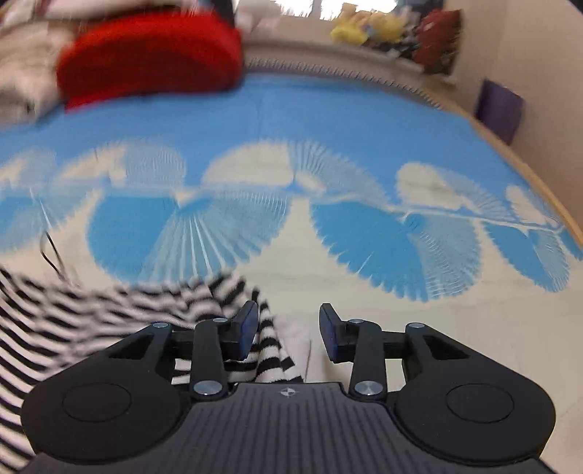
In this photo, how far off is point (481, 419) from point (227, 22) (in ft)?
3.198

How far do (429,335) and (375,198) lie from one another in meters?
0.323

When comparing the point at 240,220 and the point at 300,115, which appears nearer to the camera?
the point at 240,220

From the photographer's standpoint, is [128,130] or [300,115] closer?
[128,130]

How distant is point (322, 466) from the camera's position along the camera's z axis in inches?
1.40

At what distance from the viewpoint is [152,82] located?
582 mm

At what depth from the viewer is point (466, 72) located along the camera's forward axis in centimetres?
88.4

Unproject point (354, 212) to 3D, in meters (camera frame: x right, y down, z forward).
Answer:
(0.084, -0.044, 0.352)

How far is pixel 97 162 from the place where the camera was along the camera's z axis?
38.4 cm

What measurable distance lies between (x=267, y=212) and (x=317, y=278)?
0.111m

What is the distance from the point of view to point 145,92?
60.3 centimetres

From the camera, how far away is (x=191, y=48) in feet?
1.704

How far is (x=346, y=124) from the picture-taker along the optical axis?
1.864ft

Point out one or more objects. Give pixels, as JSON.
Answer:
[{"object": "thin black cord", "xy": [49, 248]}, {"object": "garment", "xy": [91, 313]}]

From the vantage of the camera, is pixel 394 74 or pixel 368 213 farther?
pixel 394 74

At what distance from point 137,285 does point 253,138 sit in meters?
0.339

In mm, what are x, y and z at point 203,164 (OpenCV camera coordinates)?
(-136, -127, 397)

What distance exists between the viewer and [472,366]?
5.8 cm
